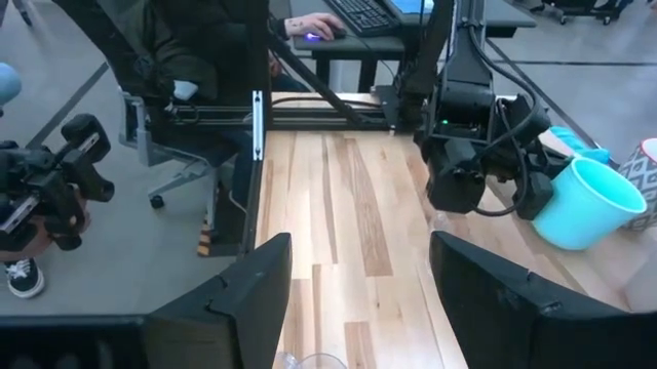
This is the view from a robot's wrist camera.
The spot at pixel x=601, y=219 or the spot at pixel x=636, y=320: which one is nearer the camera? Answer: Closer: the spot at pixel x=636, y=320
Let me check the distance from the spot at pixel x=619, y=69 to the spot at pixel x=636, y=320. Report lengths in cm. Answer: They're about 451.5 centimeters apart.
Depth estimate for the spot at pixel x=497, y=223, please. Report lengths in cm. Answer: Roughly 64.3 centimeters from the viewpoint.
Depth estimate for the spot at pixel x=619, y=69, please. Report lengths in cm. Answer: The spot at pixel x=619, y=69 sits about 331.7 centimeters away.
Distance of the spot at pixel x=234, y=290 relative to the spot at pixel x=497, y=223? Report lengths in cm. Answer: That's roughly 67.3 centimeters.
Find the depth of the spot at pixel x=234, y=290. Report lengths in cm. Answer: About 6.7 centimeters.
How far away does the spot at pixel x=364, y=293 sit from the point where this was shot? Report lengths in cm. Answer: Somewhere near 52.6 centimeters.
